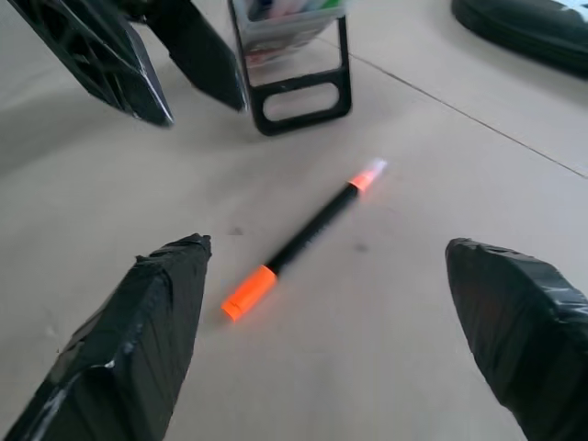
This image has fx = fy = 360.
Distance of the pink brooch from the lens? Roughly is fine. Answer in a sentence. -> I can't find the pink brooch in this picture.
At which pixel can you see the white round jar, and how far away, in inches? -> There isn't a white round jar in this view.
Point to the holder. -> column 287, row 30
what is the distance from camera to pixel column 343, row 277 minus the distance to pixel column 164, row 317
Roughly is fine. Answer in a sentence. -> Along the optical axis, pixel column 343, row 277 is offset behind pixel column 164, row 317 by 5 inches.
